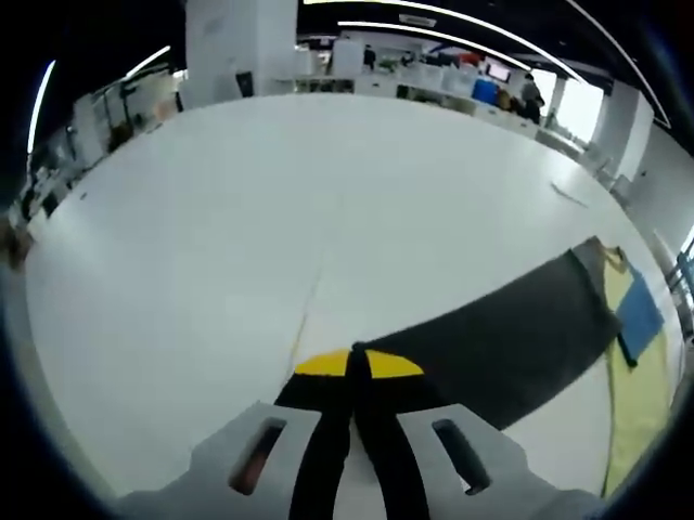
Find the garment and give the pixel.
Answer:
(635, 372)

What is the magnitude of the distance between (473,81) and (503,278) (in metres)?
2.46

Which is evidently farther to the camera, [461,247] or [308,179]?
[308,179]

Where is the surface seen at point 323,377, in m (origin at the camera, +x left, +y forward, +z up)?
(0.014, 0.086, -0.052)

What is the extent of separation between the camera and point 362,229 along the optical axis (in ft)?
0.70

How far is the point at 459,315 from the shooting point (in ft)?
0.51

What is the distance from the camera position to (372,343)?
137 millimetres

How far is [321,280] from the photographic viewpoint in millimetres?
172

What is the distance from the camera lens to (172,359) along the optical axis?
112 mm

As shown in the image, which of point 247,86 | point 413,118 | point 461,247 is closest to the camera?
point 461,247

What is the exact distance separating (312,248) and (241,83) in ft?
7.63

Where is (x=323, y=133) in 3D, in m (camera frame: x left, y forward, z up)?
(0.062, 0.394, 0.229)

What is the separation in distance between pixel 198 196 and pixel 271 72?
2.47 m

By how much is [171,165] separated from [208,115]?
482 mm

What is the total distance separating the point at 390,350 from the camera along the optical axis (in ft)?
0.44

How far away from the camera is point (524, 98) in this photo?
8.109 feet

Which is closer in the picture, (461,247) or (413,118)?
(461,247)

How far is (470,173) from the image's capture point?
0.33m

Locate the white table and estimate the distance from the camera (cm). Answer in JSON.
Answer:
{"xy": [239, 238], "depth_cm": 19.5}

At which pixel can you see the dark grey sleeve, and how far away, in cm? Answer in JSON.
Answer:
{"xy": [510, 336], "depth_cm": 14.0}
